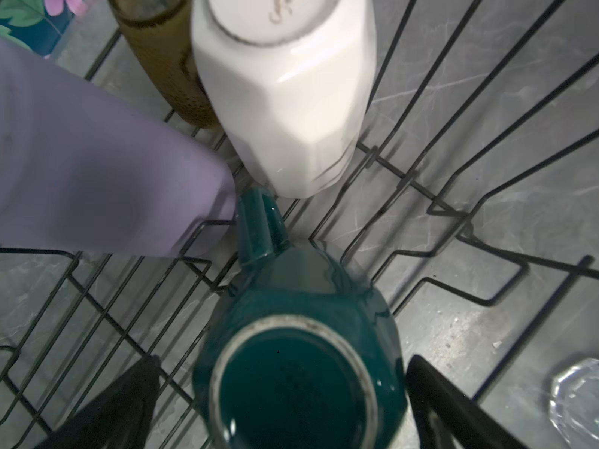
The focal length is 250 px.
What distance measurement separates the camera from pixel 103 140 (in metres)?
0.087

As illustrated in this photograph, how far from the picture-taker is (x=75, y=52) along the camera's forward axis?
0.248 metres

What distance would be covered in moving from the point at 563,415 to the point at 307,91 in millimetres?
267

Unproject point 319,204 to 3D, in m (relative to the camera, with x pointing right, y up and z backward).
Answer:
(0.015, 0.015, -0.207)

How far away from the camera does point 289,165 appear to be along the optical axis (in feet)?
0.408

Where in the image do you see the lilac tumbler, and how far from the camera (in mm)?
[74,155], 77 mm

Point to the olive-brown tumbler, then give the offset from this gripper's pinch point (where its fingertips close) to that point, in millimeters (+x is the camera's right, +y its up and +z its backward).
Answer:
(168, 66), offset (-68, 136, -46)

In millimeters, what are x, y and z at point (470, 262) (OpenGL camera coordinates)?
(128, -27, -198)

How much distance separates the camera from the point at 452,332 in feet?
0.645

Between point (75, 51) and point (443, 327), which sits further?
point (75, 51)

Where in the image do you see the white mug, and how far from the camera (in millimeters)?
[289, 97], 83 millimeters

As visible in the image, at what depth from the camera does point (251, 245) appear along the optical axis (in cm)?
10.4

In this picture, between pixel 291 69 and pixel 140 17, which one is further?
pixel 140 17

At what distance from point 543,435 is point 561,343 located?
6.2 centimetres

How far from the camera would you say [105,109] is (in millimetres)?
92

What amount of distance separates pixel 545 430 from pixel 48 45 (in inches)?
22.24

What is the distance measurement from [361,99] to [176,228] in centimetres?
11.0

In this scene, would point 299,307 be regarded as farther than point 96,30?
No

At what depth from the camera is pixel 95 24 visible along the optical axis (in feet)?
0.811

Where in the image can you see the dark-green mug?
(300, 311)

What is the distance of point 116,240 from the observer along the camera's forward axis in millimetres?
111
